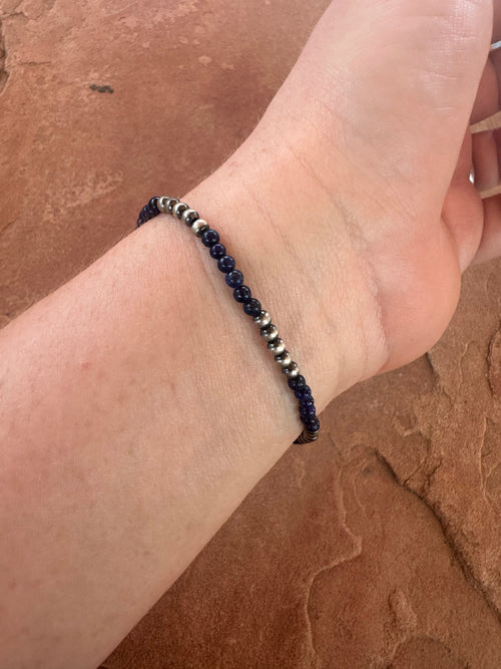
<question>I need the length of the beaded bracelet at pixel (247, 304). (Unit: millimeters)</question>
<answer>Probably 60 mm.</answer>
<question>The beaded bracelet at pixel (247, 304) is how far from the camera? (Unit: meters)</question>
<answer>Close to 0.190 m.</answer>
